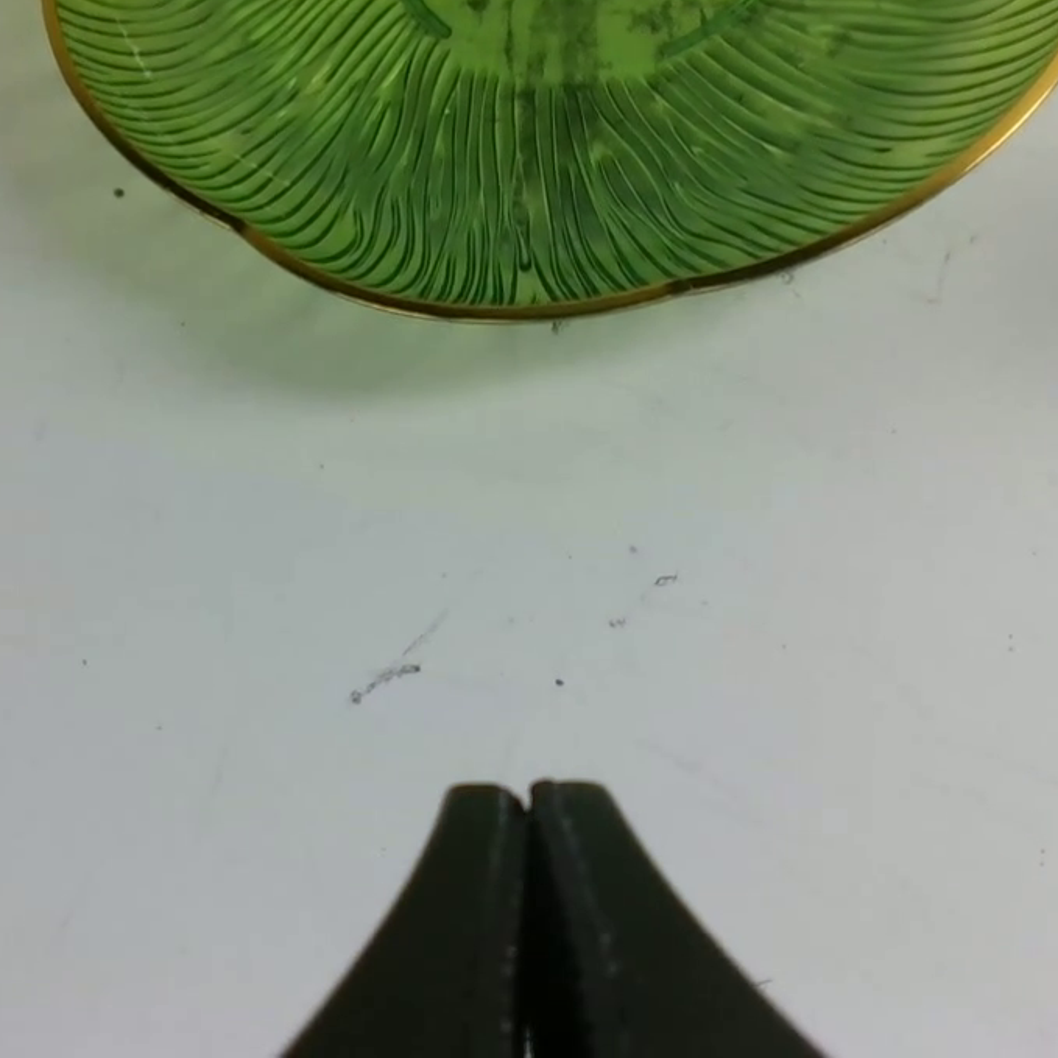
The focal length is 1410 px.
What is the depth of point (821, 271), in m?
0.30
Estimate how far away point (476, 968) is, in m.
0.09
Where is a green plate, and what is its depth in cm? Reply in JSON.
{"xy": [326, 170], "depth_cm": 32.5}
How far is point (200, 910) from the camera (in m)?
0.30
